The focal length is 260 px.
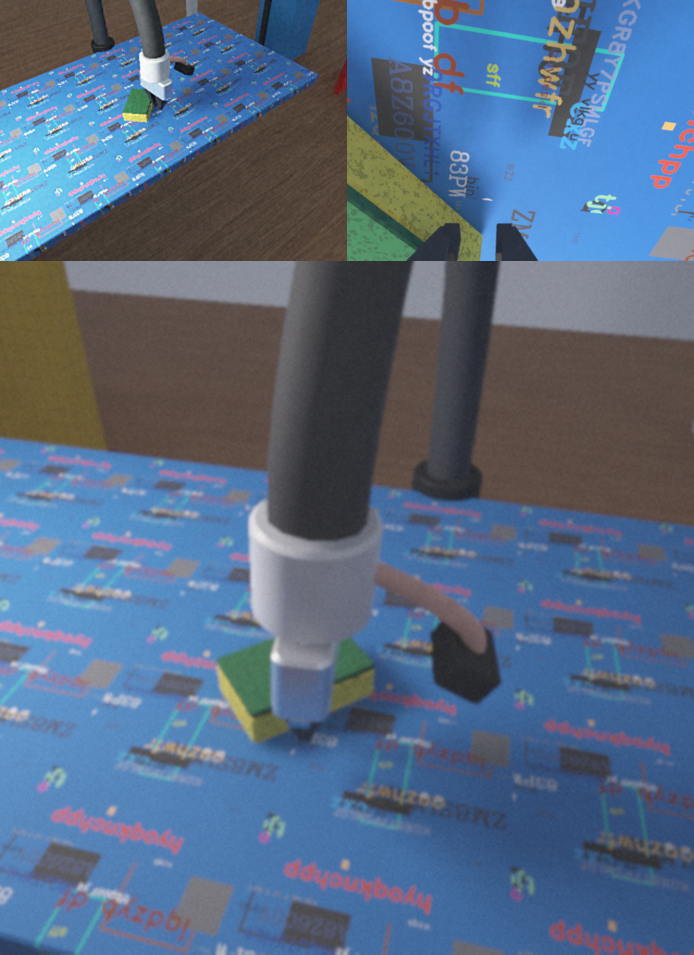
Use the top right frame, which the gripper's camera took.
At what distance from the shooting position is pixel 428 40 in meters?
0.101

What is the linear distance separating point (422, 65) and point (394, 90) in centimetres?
1.8

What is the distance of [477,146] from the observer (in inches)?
4.96

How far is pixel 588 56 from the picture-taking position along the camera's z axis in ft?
0.349

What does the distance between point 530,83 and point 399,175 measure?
0.076 m

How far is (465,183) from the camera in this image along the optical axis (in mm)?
137

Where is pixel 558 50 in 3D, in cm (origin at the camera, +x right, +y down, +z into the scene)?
(1.5, -3.2, 10.5)

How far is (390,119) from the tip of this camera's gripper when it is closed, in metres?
0.064

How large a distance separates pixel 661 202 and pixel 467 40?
13.3 cm

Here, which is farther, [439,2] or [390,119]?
[390,119]

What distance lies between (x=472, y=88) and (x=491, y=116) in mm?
15

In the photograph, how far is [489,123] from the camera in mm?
120

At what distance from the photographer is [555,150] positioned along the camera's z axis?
0.422 ft

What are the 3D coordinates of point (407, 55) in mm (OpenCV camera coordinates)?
(-46, -30, 103)

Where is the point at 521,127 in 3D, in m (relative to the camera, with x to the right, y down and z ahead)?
(0.000, -0.001, 0.122)

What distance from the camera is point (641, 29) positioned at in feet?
0.335

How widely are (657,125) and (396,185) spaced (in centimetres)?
12.4

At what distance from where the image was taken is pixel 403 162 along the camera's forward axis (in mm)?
129

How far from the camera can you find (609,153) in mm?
131

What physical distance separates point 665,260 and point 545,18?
17.1 centimetres

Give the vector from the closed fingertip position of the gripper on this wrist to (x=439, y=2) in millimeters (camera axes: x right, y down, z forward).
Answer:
(-12, -90, -16)
